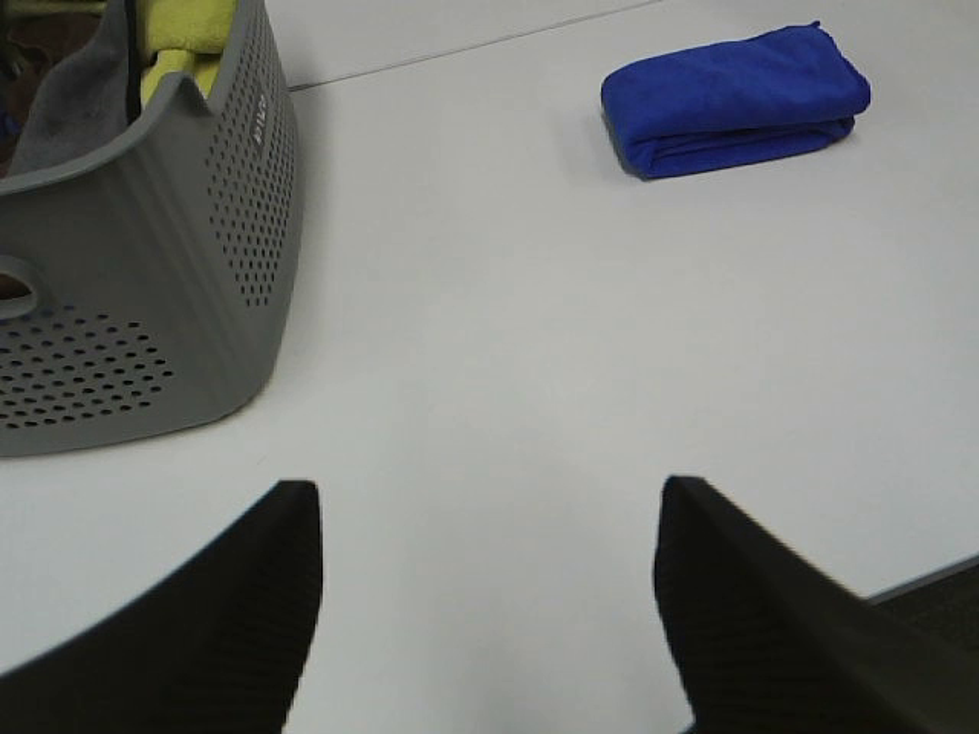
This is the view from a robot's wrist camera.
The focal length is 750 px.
Report the horizontal and vertical correction that brings the gripper in line with the grey cloth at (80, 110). Report lengths in inches. Round it. Count right and up as positive.

(-9, 1)

Along the approach vector, what's the offset from the TCP to the grey cloth? Report lengths in inches. Round it.

15

